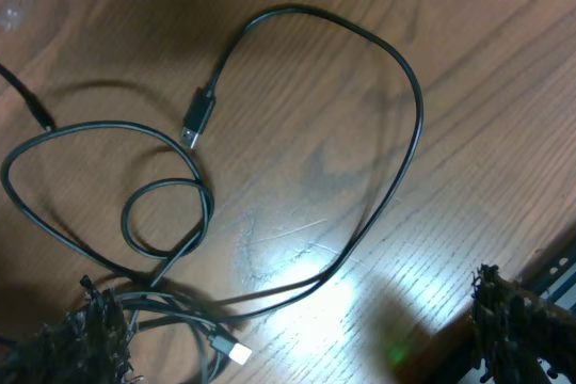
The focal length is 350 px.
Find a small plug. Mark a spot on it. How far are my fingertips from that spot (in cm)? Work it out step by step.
Where the fingertips would meet: pixel (289, 317), depth: about 9.5 cm
Small plug: pixel (202, 106), depth: about 25.4 cm
Forward = object depth - fingertip depth = 25.4 - 9.5 = 15.9 cm
Right of the fingertips: about -6.5 cm
Down from the fingertips: about -9.7 cm
Straight-line distance = sqrt(forward^2 + right^2 + down^2) = sqrt(15.9^2 + (-6.5)^2 + (-9.7)^2) = 19.7 cm
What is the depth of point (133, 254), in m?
0.275
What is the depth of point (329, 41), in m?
0.252
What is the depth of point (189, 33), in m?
0.249
